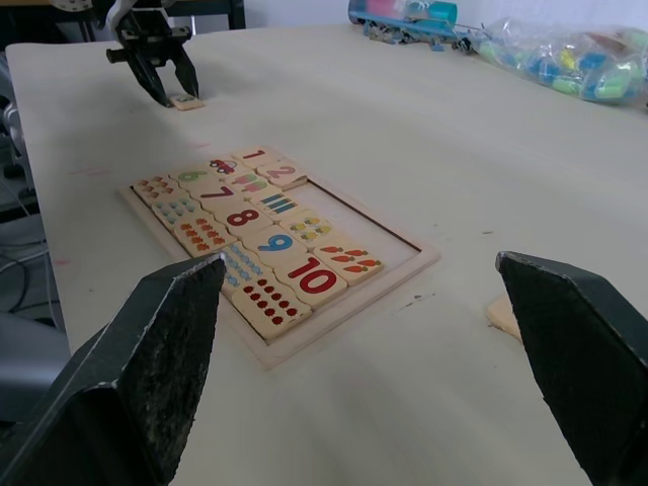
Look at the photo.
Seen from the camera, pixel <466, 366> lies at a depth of 19 cm.
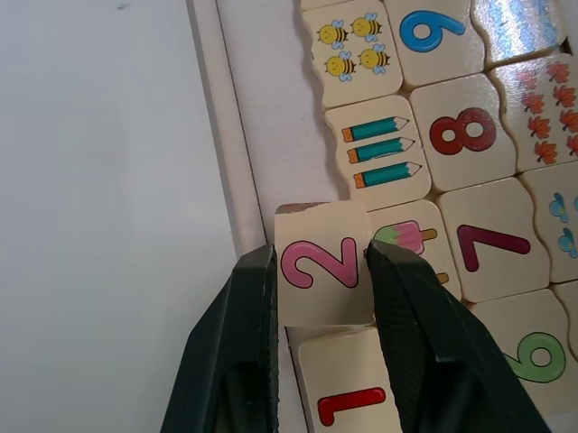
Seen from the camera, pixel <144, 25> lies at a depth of 13 cm.
